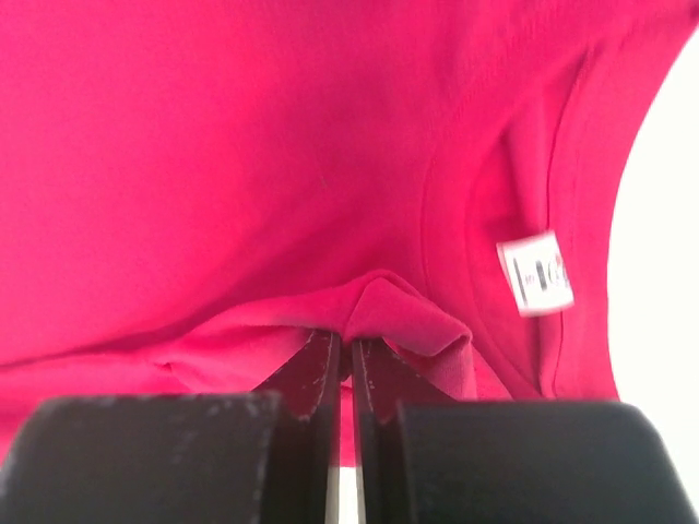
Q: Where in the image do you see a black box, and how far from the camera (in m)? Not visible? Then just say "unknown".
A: unknown
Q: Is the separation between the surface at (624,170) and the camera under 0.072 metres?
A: No
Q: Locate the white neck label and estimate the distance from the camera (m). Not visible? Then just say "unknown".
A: (535,274), 0.150 metres
